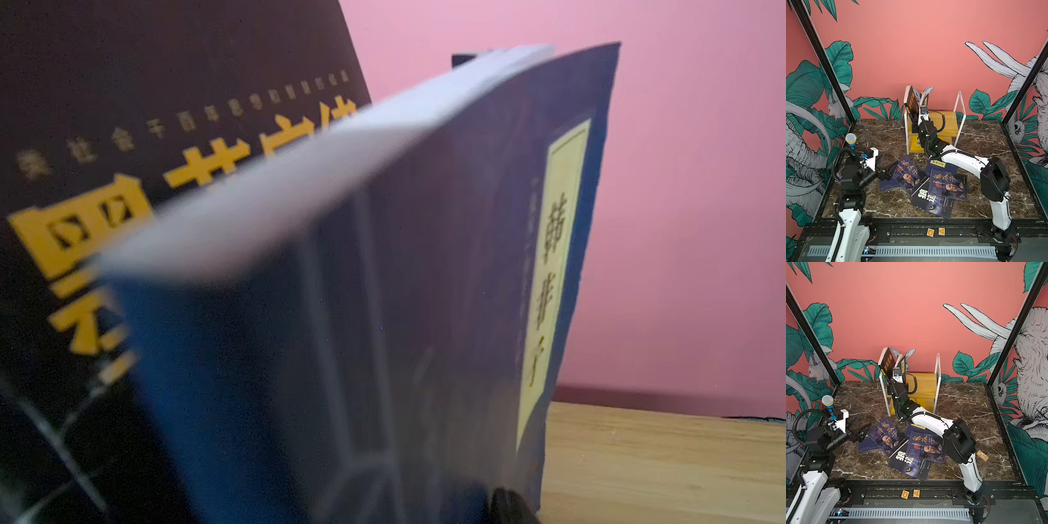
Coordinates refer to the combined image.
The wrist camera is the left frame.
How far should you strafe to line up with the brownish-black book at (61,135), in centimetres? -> left by 5.3
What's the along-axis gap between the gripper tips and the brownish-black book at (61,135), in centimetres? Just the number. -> 0.9
